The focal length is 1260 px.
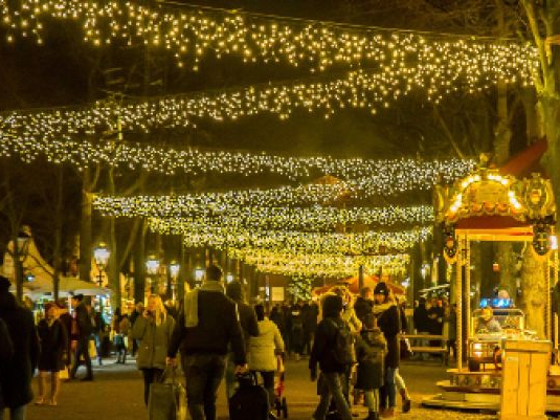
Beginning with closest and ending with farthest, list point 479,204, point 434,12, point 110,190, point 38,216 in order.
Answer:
1. point 479,204
2. point 434,12
3. point 110,190
4. point 38,216

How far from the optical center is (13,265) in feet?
142

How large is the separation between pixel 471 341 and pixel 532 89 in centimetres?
907

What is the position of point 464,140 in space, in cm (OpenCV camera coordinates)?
(579, -217, 3979)

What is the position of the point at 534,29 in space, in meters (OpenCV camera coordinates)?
(3.23, -2.29, 16.11)

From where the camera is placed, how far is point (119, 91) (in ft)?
146

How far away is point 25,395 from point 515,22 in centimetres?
1915

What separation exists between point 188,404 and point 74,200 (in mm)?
42887

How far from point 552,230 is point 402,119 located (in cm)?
2123

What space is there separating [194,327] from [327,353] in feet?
11.8

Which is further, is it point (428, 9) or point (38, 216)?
point (38, 216)

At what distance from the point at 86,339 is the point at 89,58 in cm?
1871

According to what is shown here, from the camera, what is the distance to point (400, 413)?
18925mm

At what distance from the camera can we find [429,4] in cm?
2922

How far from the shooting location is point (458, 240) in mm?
24401

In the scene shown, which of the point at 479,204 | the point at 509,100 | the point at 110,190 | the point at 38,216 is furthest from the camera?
the point at 38,216

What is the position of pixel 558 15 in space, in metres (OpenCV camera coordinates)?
(3.48, -2.43, 15.85)

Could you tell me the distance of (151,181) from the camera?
48.2 meters

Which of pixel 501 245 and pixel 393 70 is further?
pixel 501 245

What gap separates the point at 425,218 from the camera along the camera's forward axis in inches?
1869

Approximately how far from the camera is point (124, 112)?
83.9 feet

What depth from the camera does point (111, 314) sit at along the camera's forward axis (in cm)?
4869
